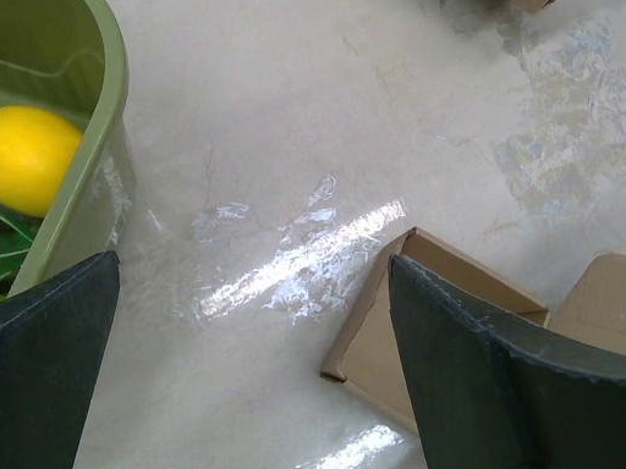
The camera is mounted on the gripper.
Q: After a vertical flip (top swapped with bottom), which half of the image would the lemon @ (18,148) be in, right or left? Return JSON.
A: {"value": "left"}
Q: If the gripper sweeps from the far right of the camera view to the far left, does it pass the lemon @ (18,148) before or after passing its current position? Return JSON.
A: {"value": "after"}
